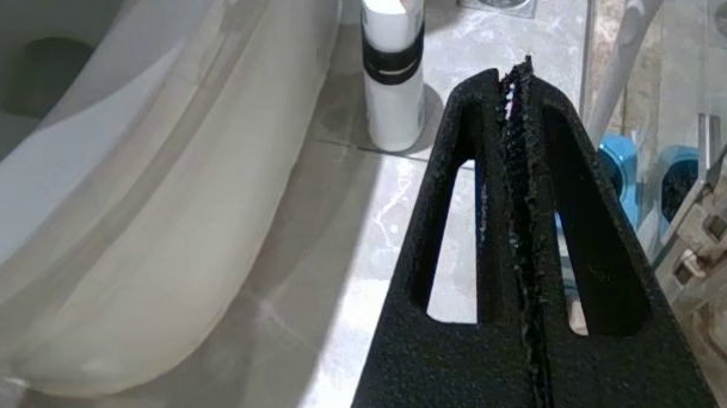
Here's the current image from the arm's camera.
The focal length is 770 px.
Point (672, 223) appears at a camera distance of 476 mm.
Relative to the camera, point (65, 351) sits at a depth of 609 mm.
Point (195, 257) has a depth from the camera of 654 mm.
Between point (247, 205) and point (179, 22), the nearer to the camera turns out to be point (179, 22).
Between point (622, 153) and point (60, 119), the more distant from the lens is point (622, 153).
